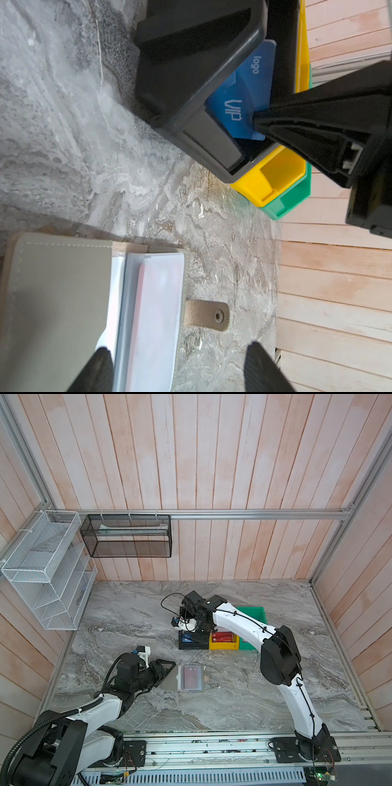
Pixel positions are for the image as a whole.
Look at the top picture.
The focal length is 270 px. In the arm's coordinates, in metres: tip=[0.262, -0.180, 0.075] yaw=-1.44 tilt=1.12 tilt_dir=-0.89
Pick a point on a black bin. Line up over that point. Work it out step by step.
Black bin: pixel (201, 17)
Spot straight below the gripper: (69, 329)
Offset right in the image: about 0.043 m
Offset up in the image: about 0.141 m
Image right, in the arm's axes = (cos(yaw), sin(yaw)) = (cos(-1.44), sin(-1.44)) = (0.130, -0.991)
Image up, in the arm's axes = (-sin(yaw), cos(yaw)) = (0.991, 0.130)
Move = offset right * image right + offset up * image up = 0.043 * (0.130, -0.991) + 0.141 * (0.991, 0.130) = (0.145, -0.024) m
New position = tip + move = (0.262, -0.180) + (0.145, -0.024) = (0.407, -0.204) m
Length of the move = sqrt(0.145^2 + (-0.024)^2) = 0.147 m
Lined up to begin with (within 0.02 m)? 0.147 >= 0.02, so no
